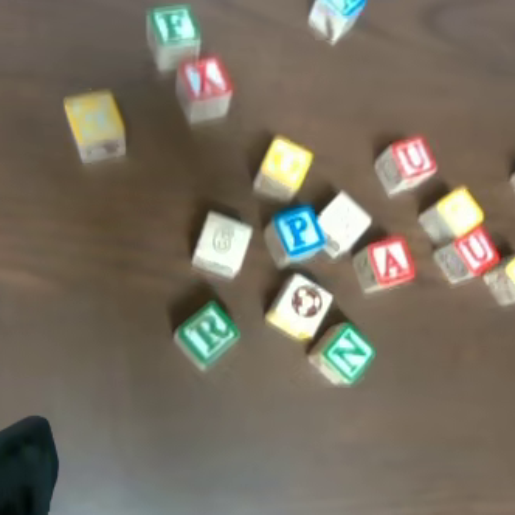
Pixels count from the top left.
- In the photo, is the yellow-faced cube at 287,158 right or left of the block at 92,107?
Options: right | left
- right
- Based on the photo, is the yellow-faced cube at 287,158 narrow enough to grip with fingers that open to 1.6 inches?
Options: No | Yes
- Yes
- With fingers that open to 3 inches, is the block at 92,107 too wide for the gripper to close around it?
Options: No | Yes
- No
